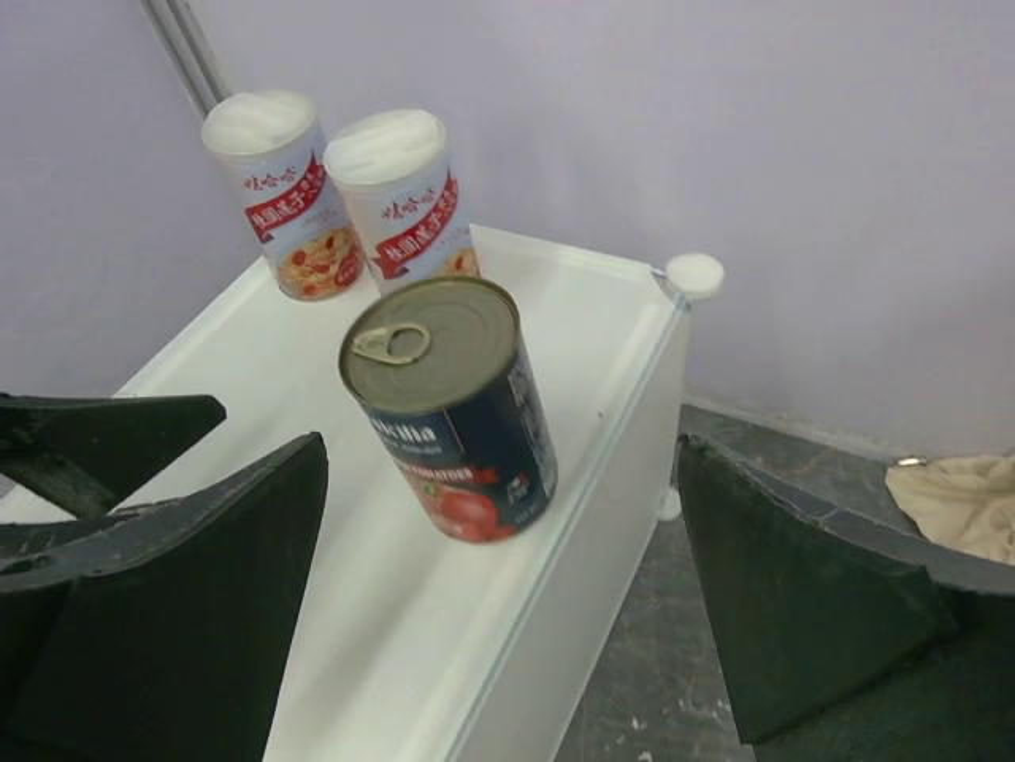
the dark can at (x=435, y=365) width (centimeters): 6.7
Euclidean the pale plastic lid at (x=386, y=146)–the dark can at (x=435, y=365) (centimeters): 14.3
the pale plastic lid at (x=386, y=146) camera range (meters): 0.317
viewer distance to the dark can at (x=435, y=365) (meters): 0.239
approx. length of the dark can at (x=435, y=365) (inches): 4.8
